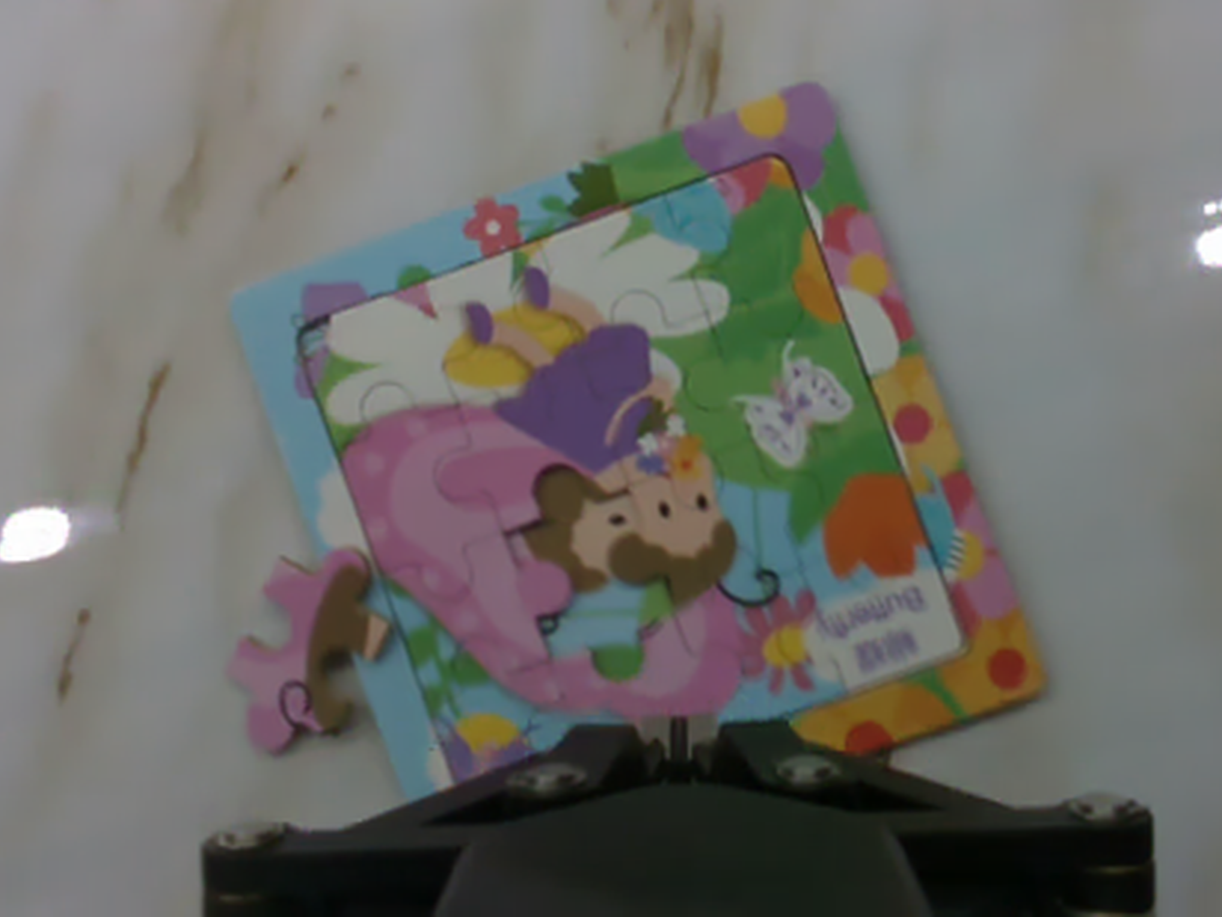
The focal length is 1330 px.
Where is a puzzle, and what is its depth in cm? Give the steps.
Location: (612, 422)
Opposite edges: (369, 589), (932, 385)
Apparent size = sqrt((932 - 369)^2 + (589 - 385)^2) = 599 px
Physical size ≈ 13.8 cm
Depth = focal length * physical size / apparent size = 1330 * 13.8 / 599 = 30.6 cm
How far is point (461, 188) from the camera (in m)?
0.316
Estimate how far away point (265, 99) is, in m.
0.317
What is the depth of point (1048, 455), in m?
0.311
